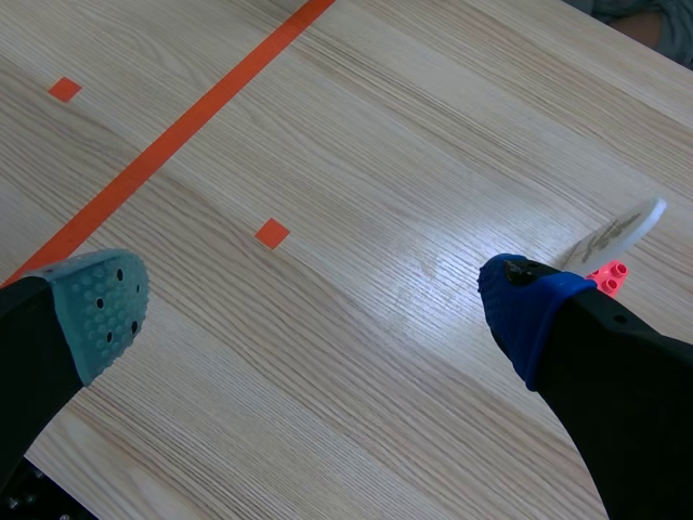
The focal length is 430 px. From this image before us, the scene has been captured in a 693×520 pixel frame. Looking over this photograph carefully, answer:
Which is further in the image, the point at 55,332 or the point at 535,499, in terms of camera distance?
the point at 535,499

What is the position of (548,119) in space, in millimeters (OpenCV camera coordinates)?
(182, -129, 392)

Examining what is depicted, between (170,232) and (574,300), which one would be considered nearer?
(574,300)

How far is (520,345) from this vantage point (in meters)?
0.095

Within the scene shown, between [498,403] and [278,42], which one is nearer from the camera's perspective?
[498,403]

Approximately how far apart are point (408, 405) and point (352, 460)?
0.172 feet

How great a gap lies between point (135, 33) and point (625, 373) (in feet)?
1.484

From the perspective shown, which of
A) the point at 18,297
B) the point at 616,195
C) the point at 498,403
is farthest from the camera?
the point at 616,195

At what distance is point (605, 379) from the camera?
7.3 centimetres

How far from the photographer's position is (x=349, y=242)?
0.331 meters

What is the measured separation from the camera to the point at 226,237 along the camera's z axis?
12.68 inches

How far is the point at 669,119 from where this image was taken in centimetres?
40.7

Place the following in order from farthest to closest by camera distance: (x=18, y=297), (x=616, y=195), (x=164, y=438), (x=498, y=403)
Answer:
(x=616, y=195) > (x=498, y=403) > (x=164, y=438) > (x=18, y=297)

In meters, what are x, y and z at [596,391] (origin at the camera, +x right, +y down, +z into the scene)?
(0.043, 0.024, 0.075)

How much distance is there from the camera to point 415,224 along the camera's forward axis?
1.120ft

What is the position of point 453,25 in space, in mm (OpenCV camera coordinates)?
(100, -233, 421)

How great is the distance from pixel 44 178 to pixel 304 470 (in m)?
0.292

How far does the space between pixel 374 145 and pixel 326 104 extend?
0.058 m

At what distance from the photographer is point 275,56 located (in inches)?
15.18

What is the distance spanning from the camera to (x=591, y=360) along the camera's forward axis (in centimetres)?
7.6

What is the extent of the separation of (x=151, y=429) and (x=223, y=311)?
0.088 m

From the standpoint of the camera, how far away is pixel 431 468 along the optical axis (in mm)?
281

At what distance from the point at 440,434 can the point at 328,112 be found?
0.274m
